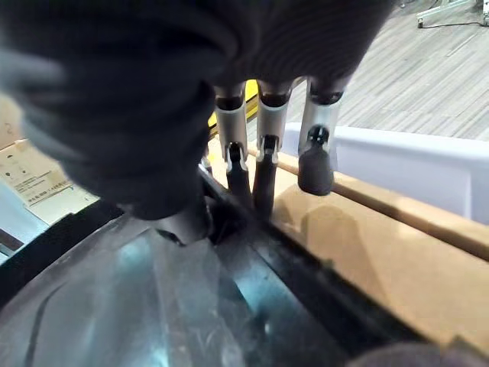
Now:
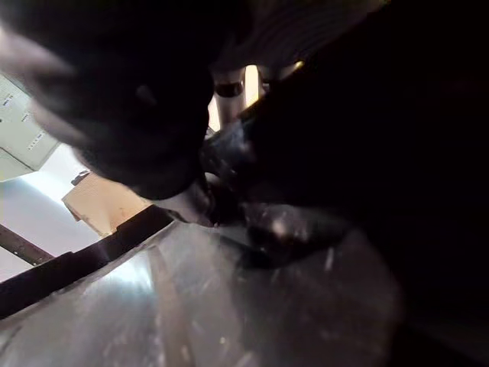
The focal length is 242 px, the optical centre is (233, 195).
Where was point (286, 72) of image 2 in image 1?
on the gripper
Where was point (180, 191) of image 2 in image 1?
on the gripper
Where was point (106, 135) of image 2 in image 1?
on the gripper
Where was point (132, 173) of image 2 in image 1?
on the gripper
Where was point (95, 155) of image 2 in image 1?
on the gripper
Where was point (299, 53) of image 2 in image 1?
on the gripper
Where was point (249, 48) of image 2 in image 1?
on the gripper
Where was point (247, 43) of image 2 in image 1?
on the gripper
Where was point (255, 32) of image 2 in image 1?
on the gripper
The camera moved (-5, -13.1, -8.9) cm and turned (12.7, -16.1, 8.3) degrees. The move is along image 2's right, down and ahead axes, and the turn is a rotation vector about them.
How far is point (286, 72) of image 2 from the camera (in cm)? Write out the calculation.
In image 1: it moves with the camera, so can't triangulate
Estimated depth: about 9.4 cm
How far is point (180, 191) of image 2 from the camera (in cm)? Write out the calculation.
In image 1: it moves with the camera, so can't triangulate
Estimated depth: about 8.3 cm
